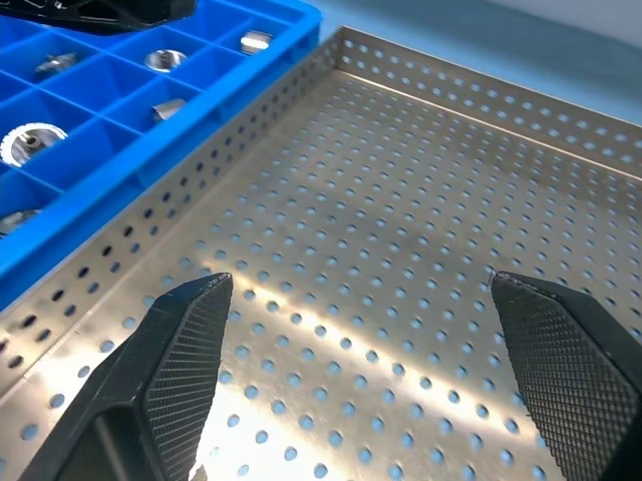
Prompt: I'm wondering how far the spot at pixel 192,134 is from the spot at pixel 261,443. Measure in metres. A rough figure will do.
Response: 0.19

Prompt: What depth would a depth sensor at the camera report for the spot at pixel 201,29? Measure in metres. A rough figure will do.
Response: 0.38

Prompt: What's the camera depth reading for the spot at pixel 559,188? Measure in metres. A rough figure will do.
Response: 0.34

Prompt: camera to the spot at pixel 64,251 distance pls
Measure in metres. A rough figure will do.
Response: 0.20

